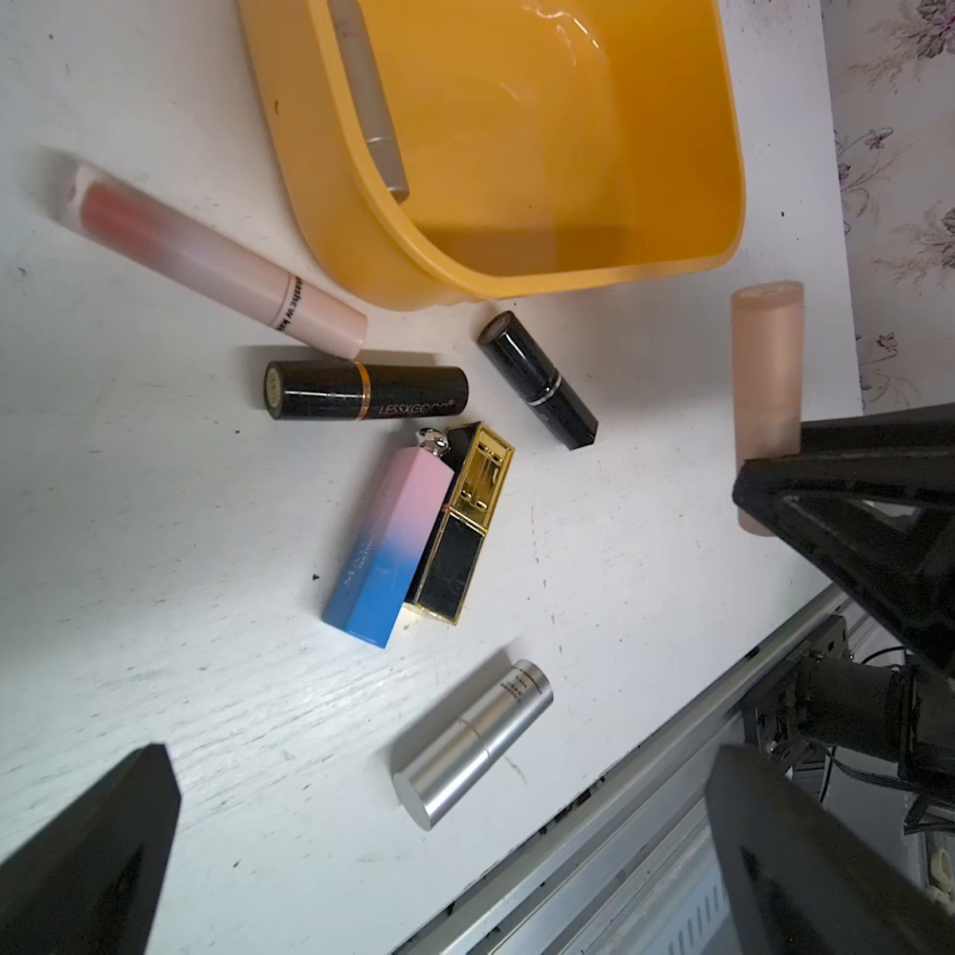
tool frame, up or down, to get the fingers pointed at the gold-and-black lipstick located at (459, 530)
down
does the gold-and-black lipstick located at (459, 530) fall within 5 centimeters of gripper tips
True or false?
false
